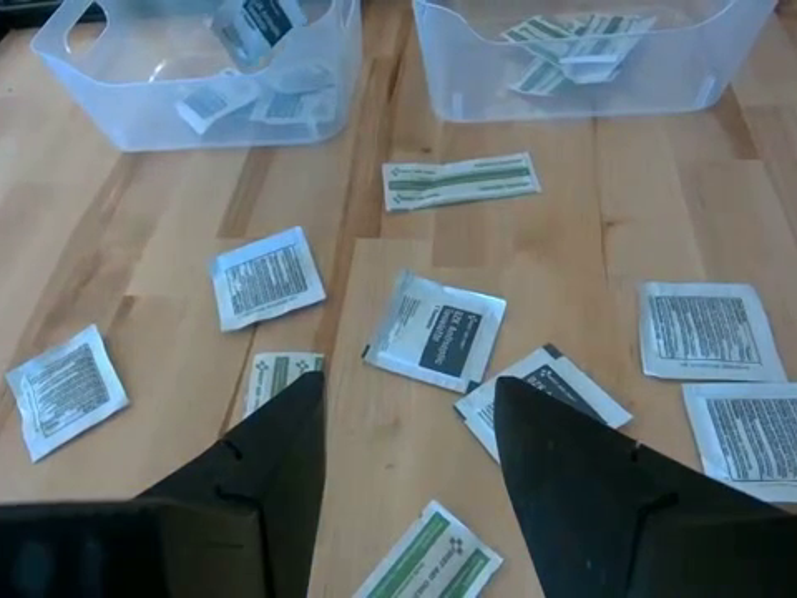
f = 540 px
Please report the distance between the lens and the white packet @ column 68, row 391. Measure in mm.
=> Approx. 273 mm.
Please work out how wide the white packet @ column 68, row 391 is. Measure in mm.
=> Approx. 50 mm.
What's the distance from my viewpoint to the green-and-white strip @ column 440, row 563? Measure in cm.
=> Approx. 20.4 cm.
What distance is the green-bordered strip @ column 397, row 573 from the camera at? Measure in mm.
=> Approx. 204 mm.
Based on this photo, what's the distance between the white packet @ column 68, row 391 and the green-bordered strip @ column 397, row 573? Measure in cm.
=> Approx. 18.7 cm.
